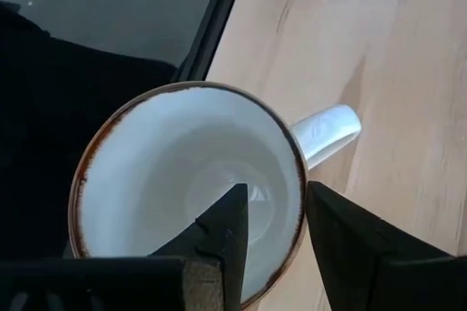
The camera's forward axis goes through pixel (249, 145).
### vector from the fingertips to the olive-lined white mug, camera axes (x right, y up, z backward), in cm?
(-3.7, 2.1, -2.7)

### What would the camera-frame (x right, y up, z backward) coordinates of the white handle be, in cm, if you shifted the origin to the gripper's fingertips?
(2.4, 2.6, -2.7)

